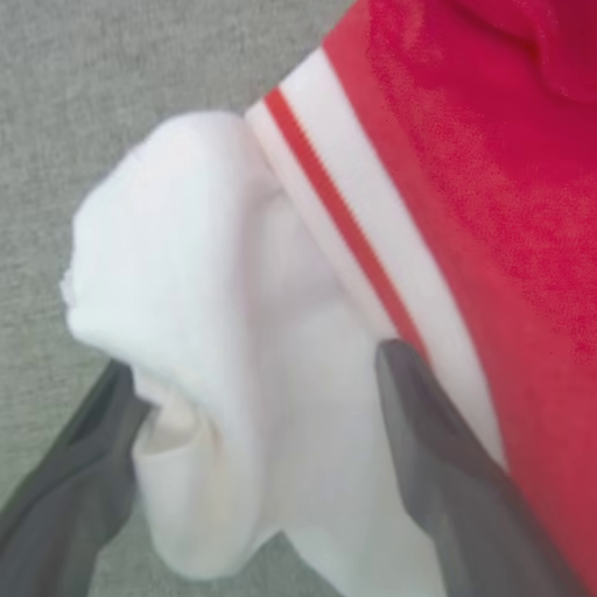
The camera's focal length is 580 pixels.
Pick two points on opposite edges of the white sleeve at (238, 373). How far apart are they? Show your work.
True span ≈ 8.5 cm
Edge pixels: (147, 140), (316, 569)
Apparent span = √((316 − 147)² + (569 − 140)²) = 461 px
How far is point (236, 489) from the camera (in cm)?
9.7
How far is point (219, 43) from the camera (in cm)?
12.3
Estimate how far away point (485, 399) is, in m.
0.104
